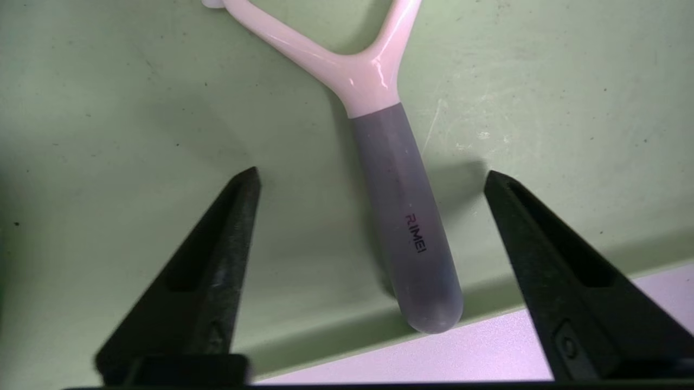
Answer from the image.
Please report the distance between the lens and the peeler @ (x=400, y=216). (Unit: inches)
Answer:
It's 4 inches away.
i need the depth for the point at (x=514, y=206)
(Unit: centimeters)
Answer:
Approximately 10 centimeters.
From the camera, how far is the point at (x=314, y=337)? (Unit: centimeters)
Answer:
I'd say 15 centimeters.
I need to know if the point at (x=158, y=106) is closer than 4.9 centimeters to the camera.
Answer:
nope
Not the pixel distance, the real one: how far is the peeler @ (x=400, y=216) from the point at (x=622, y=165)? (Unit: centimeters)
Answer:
I get 9 centimeters.
